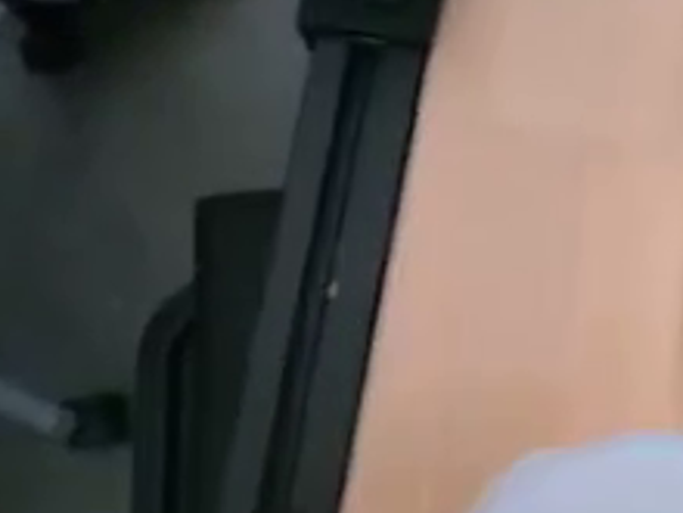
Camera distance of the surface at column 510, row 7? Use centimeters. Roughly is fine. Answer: 18 cm or so.
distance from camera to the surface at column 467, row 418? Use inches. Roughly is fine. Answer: Somewhere near 7 in.
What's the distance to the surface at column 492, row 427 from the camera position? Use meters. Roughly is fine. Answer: 0.16 m, roughly.
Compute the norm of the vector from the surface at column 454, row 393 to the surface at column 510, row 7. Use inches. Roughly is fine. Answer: Approximately 3 in.
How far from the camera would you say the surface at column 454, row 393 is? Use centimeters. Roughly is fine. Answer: About 17 cm from the camera.
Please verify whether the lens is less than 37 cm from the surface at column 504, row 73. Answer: Yes.
